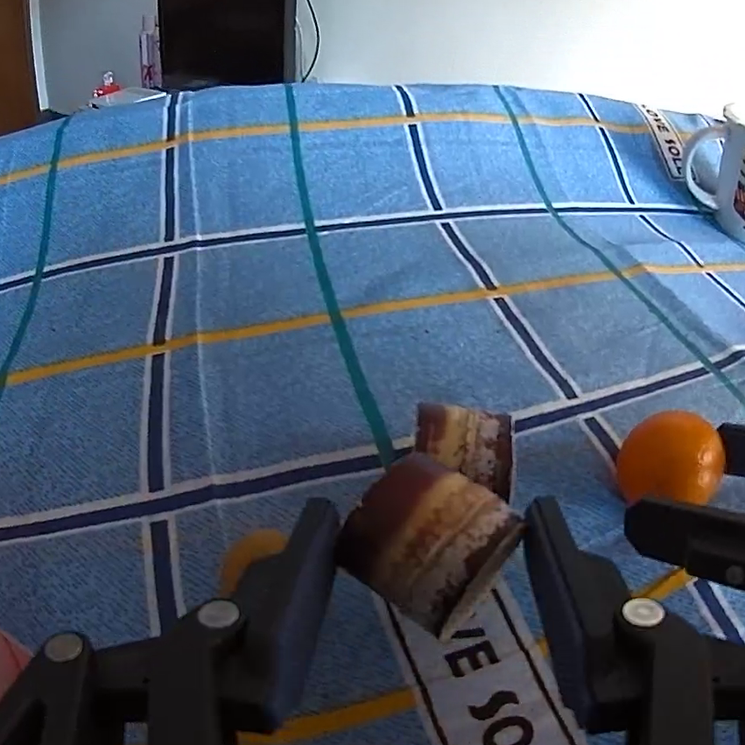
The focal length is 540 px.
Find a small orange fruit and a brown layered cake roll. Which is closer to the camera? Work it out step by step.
Small orange fruit: at (671, 455), depth ≈ 15.1 cm
Brown layered cake roll: at (428, 537), depth ≈ 10.2 cm
Compare the depths: 10.2 < 15.1
Closer to the camera: brown layered cake roll
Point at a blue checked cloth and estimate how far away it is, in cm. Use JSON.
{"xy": [131, 333], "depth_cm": 20.7}
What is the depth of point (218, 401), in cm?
18.3
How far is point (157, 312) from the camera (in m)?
0.220
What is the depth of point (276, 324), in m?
0.221
